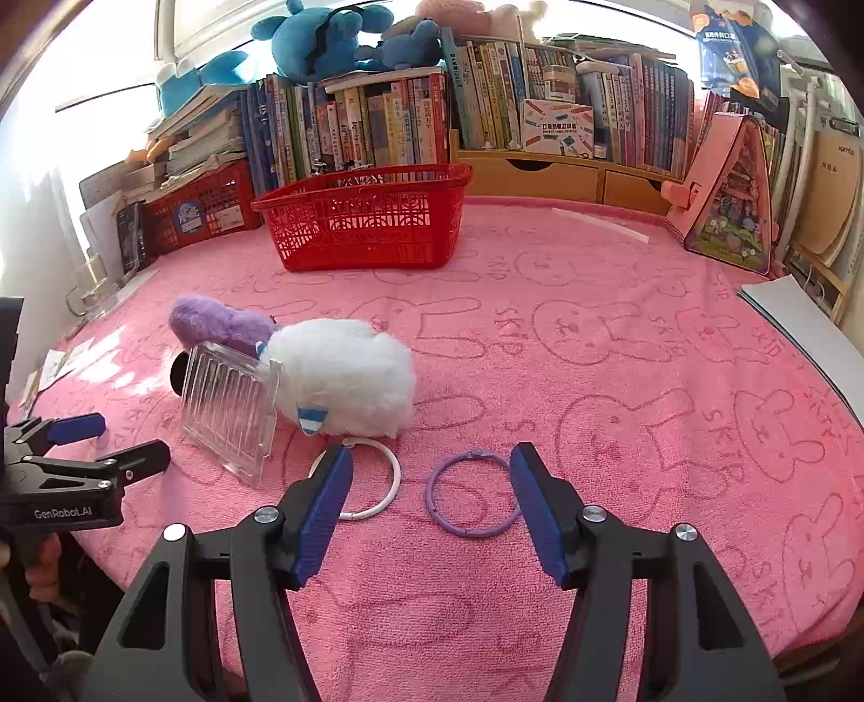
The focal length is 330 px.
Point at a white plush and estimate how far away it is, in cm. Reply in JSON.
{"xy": [346, 369], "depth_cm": 14.0}
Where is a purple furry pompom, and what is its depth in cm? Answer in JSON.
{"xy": [196, 318], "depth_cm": 15.1}
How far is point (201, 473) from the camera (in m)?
0.14
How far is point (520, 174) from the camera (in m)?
0.45
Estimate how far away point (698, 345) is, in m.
0.20
